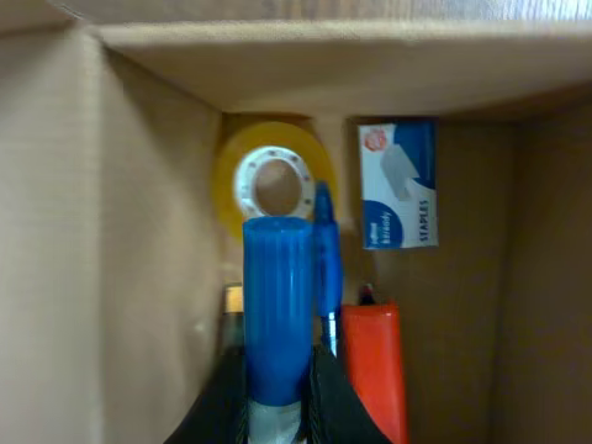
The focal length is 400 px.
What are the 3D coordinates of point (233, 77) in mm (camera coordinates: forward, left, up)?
(116, 18, 42)

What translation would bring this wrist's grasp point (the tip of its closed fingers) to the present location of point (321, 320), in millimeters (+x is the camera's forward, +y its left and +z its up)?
(79, -15, -8)

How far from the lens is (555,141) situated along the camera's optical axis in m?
0.141

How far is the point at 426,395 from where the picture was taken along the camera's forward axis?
0.629ft

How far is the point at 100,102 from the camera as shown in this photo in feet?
0.312

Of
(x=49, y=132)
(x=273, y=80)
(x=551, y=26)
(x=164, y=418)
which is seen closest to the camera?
(x=551, y=26)

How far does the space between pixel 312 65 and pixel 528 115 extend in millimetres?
96

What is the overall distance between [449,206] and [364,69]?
9.6 centimetres

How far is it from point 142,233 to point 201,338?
0.072 meters

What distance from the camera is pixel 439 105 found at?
0.468ft

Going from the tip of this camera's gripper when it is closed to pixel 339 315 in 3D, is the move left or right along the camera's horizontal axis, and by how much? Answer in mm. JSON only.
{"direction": "right", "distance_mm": 23}

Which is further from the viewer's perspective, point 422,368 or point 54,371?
point 422,368

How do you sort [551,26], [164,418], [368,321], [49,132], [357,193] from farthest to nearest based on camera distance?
[357,193], [368,321], [164,418], [49,132], [551,26]

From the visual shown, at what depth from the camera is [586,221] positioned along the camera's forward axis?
12.1cm

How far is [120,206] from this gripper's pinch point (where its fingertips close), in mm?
59

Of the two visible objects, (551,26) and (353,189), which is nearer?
(551,26)

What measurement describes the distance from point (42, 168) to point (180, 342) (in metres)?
0.082

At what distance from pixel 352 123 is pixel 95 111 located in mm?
111

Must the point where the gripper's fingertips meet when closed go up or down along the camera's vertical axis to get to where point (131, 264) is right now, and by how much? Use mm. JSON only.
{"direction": "up", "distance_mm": 22}

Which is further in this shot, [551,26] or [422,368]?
[422,368]

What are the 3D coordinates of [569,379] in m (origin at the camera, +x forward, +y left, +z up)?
(0.125, -0.084, -0.048)

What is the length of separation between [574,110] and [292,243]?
111 millimetres

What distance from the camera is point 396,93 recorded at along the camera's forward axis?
0.415 feet

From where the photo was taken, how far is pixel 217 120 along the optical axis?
0.175 metres

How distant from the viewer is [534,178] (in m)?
0.155

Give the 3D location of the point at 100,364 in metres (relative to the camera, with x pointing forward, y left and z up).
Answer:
(0.103, 0.051, -0.037)

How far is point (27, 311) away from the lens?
108 millimetres
